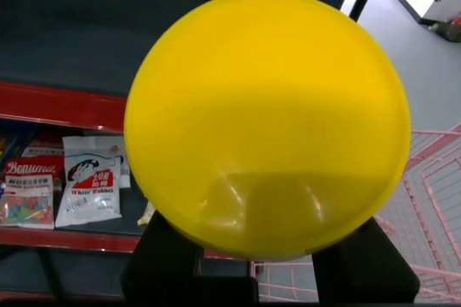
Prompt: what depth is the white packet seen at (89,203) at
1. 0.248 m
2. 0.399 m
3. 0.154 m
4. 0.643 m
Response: 4. 0.643 m

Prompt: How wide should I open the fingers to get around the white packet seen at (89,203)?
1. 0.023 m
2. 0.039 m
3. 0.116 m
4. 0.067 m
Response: 3. 0.116 m

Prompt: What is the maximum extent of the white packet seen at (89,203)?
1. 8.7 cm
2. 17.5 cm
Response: 2. 17.5 cm

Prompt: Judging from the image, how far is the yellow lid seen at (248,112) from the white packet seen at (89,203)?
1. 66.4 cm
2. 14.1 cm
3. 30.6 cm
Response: 1. 66.4 cm

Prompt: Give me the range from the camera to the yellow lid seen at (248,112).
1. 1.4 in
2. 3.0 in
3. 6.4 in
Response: 2. 3.0 in

